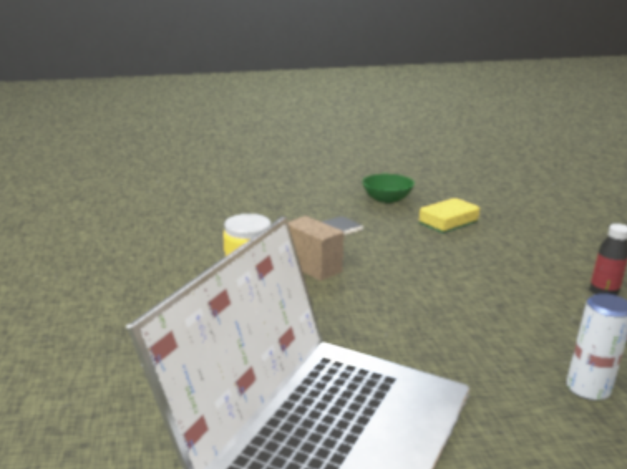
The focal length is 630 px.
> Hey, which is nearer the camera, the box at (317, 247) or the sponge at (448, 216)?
box
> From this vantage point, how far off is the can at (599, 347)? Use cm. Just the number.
81.6
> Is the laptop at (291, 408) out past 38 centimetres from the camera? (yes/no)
Yes
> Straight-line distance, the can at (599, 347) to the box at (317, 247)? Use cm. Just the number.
48.0
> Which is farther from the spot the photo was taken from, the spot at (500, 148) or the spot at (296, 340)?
spot at (500, 148)
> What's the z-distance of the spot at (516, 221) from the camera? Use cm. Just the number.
141.3
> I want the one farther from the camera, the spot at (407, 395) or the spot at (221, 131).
spot at (221, 131)
